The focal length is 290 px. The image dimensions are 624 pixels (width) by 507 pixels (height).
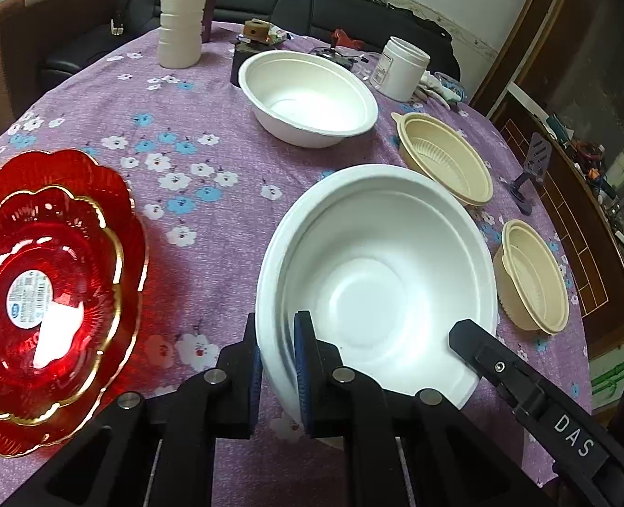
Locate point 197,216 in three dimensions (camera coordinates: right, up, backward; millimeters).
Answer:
(-88, 28, -208)

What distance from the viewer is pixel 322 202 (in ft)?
0.391

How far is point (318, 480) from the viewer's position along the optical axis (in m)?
0.136

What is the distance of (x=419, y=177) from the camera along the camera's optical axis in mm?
137

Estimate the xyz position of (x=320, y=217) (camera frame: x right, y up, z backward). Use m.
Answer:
(0.004, 0.016, -0.130)

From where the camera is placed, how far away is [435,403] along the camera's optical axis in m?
0.068

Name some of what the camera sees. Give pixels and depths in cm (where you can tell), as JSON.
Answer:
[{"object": "white foam bowl", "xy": [377, 276], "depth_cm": 16.7}, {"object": "purple tablecloth", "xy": [208, 165], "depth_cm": 24.1}, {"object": "red plates", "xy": [28, 294]}]

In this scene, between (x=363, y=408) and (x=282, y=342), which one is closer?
(x=363, y=408)

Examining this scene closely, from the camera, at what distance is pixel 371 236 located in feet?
0.520

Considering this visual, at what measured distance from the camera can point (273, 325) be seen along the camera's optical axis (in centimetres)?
10.1

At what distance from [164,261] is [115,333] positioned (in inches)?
2.77

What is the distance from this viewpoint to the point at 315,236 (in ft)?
0.444

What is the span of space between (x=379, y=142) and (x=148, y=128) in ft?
0.895

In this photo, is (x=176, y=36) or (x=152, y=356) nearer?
(x=152, y=356)

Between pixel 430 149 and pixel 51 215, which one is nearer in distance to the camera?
pixel 51 215

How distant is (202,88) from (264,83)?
0.091 meters

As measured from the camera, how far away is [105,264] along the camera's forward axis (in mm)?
141

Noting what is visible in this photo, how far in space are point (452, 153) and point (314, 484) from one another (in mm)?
415
